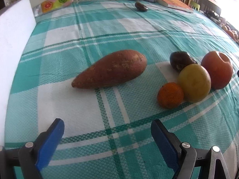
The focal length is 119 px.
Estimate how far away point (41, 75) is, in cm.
16.0
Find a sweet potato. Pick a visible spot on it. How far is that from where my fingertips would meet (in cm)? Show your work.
Where the fingertips would meet: pixel (106, 118), depth: about 13.1 cm
Sweet potato: pixel (110, 69), depth: about 12.5 cm
Forward = object depth - fingertip depth = 12.5 - 13.1 = -0.6 cm
Right of the fingertips: about 0.4 cm
Down from the fingertips: about -5.4 cm
Total distance = sqrt(forward^2 + right^2 + down^2) = sqrt((-0.6)^2 + 0.4^2 + (-5.4)^2) = 5.4 cm
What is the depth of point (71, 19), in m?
0.28
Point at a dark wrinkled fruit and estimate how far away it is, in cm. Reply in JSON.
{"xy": [181, 61], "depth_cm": 14.0}
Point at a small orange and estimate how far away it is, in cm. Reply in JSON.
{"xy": [170, 98], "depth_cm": 11.5}
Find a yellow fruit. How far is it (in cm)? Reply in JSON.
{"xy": [194, 83], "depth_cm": 10.9}
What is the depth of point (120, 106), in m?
0.14
